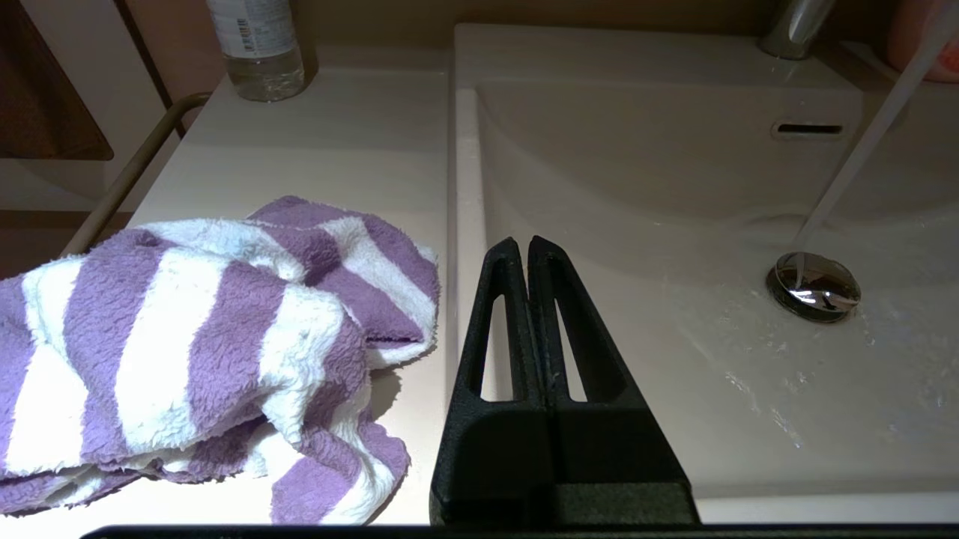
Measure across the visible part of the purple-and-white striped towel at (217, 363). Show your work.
Physical span ≈ 12.5 cm
Edge pixels: (215, 480), (221, 219)
Span in the image = √((221 - 215)² + (480 - 219)²) = 261 px
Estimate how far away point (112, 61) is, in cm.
48.4
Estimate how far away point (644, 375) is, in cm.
31.7
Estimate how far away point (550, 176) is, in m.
0.427
